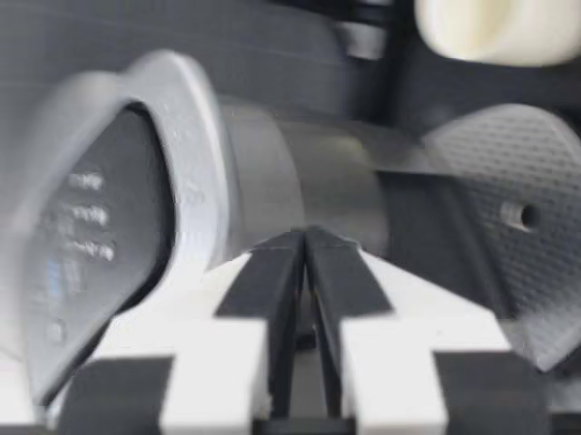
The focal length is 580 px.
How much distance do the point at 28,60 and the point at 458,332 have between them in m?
0.390

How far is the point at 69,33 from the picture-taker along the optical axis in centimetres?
38.5

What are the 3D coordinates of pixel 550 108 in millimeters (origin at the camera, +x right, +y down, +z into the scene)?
(160, -70, 383)

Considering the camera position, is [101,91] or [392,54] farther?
[392,54]

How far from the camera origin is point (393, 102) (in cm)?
50.8

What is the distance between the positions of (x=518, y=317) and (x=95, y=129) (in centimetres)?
29.7

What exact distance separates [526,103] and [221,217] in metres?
0.287

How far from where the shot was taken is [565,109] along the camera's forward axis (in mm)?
375

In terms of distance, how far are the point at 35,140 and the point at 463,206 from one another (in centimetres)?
28.8

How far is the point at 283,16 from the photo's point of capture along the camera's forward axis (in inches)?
18.05

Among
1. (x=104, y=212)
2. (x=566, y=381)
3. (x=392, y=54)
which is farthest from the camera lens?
(x=392, y=54)

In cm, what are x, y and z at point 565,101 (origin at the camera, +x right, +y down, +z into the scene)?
(16.7, -7.4, 37.6)

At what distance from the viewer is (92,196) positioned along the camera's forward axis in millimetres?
239

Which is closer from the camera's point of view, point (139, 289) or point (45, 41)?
point (139, 289)

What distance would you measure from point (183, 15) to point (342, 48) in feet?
0.476

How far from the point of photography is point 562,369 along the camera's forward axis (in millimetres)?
367

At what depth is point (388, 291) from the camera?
0.078m

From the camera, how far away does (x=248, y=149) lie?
0.667 feet

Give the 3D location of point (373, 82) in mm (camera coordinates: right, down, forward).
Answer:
(57, -116, 510)

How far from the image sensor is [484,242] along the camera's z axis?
1.347ft

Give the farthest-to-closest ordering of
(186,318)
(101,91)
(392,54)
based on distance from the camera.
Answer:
(392,54) > (101,91) > (186,318)

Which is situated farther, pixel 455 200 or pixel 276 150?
pixel 455 200

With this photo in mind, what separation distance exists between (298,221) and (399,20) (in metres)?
0.339
